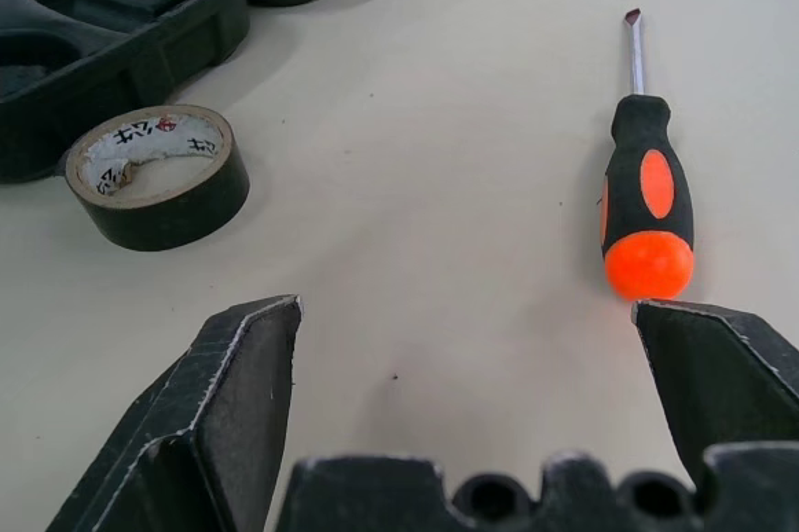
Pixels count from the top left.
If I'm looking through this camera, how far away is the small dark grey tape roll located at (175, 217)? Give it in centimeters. Around 15.9 cm
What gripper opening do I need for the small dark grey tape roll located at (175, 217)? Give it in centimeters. Around 4.7 cm
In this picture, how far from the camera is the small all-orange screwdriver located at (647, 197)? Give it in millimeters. Around 147 mm
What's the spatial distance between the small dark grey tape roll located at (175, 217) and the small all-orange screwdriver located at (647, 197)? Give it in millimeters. Around 135 mm
